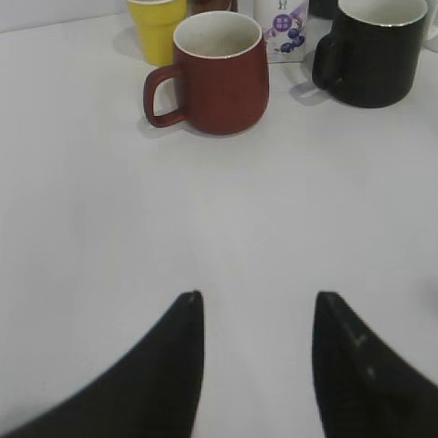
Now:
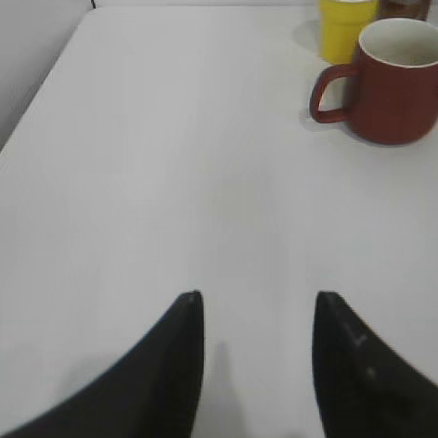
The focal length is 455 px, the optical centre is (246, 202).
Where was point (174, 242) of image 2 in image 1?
[35, 292]
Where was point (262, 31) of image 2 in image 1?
[79, 46]
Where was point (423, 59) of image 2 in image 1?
[239, 47]
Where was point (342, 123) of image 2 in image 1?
[184, 123]
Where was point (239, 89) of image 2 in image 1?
[69, 111]
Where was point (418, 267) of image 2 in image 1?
[284, 241]
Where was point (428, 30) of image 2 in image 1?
[235, 18]
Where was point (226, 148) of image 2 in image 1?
[70, 176]
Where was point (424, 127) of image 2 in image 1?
[258, 110]
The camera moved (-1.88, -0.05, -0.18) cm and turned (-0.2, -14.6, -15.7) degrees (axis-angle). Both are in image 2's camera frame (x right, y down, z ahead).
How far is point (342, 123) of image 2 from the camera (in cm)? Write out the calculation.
Same point in image 1: (184, 123)
Lens distortion: small
With the camera's turn undone = (184, 123) rotated by (0.2, 14.6, 15.7) degrees = (323, 123)
Disparity in x = 323 - 342 = -19 px
Pixels from centre = 323 - 246 = 77 px
Depth = (focal length * move right - pixels from centre * move ahead) / disparity = (455 * (-1.88) - 77 * (-0.18)) / (-19) = (-855.4 - (-13.86)) / (-19) = -841.54 / (-19) = 44.3 cm
